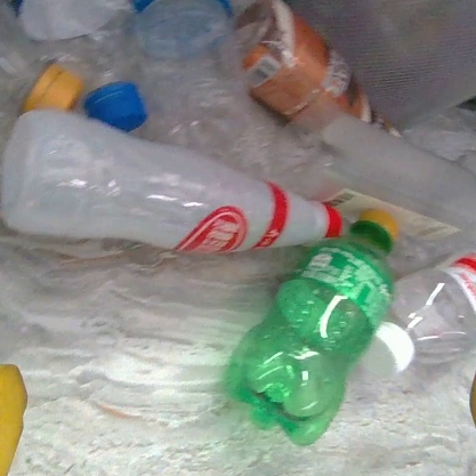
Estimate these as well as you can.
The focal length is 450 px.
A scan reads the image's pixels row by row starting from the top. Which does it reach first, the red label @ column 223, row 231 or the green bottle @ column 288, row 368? the red label
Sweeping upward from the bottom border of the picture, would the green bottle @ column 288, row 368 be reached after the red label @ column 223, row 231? no
